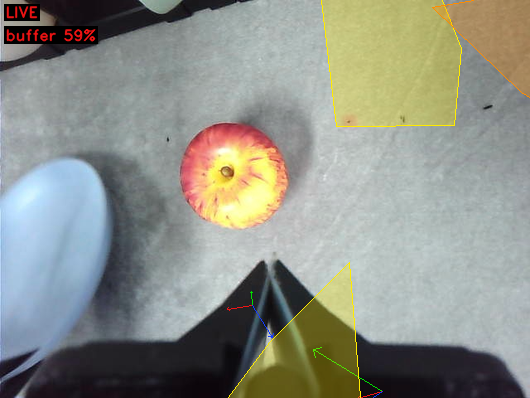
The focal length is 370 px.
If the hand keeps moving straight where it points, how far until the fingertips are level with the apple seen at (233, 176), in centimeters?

About 12.2 cm

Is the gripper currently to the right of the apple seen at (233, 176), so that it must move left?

Yes

